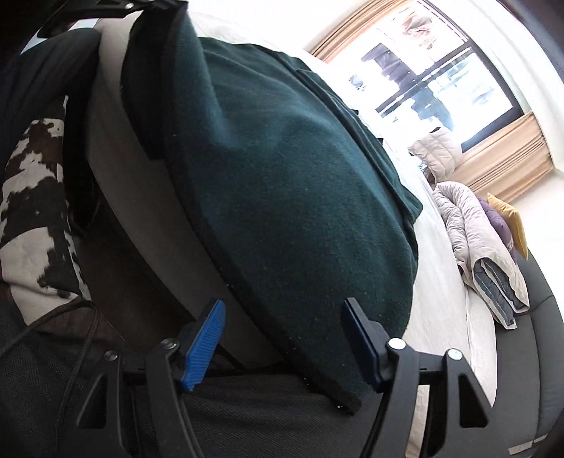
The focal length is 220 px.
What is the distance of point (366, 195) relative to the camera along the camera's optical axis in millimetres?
236

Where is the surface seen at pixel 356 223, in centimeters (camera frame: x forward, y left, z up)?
(19.8, -7.1, 2.0)

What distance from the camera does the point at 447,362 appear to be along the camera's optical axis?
0.055 metres

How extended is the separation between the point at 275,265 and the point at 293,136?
0.132 m

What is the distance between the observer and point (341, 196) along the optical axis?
0.199m

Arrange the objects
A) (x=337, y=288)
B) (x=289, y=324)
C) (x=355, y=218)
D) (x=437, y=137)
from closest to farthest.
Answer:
(x=289, y=324), (x=337, y=288), (x=355, y=218), (x=437, y=137)

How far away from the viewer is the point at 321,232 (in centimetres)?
16.4

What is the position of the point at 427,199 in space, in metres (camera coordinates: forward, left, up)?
(0.802, -0.652, 0.202)

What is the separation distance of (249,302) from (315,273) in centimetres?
5.1

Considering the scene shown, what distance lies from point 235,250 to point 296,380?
10.1 centimetres

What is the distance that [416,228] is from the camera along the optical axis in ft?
1.312

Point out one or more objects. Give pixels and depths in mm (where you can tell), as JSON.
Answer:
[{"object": "cowhide rug", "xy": [32, 197]}, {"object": "sweater", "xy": [282, 176], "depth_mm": 161}]

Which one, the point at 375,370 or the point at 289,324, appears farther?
the point at 289,324

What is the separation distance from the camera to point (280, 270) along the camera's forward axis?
137 mm

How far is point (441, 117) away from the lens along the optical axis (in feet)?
7.348

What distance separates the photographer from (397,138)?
1.329 metres

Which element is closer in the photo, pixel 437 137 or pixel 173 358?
pixel 173 358

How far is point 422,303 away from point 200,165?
13.01 inches
